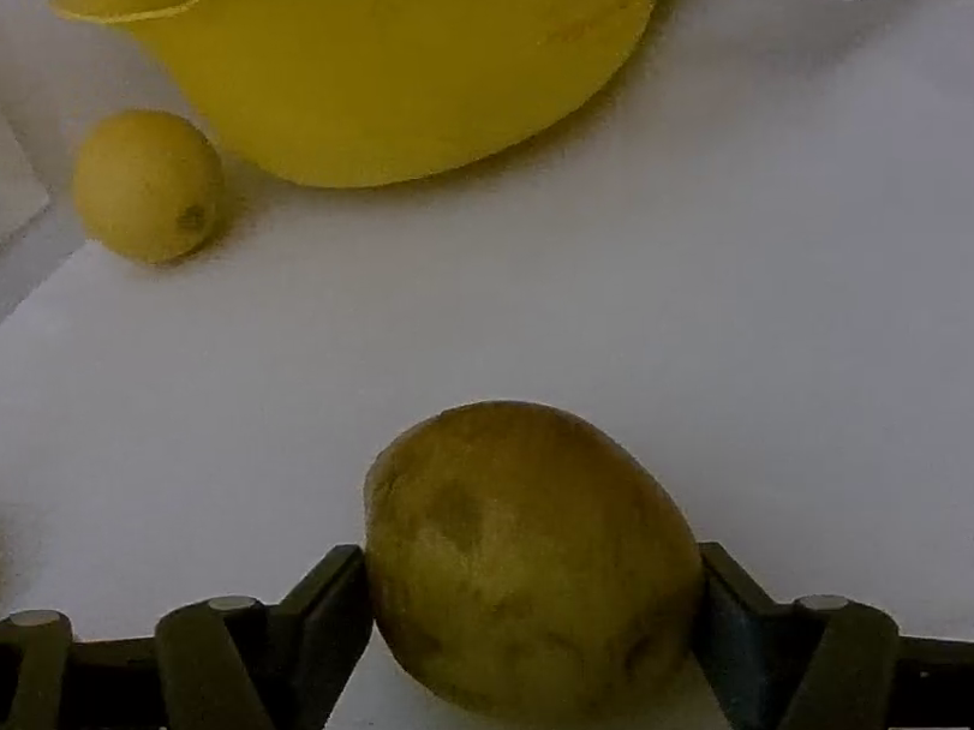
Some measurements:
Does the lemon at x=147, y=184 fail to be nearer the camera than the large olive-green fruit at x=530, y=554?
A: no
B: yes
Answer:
B
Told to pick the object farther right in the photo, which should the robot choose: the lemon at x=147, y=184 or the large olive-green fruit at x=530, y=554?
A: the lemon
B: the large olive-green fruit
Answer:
B
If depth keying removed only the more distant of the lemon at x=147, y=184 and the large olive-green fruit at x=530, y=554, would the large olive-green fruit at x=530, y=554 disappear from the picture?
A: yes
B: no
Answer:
B
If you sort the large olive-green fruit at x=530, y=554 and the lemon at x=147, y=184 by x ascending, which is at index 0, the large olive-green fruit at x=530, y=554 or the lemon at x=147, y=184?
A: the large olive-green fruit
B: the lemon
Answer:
B
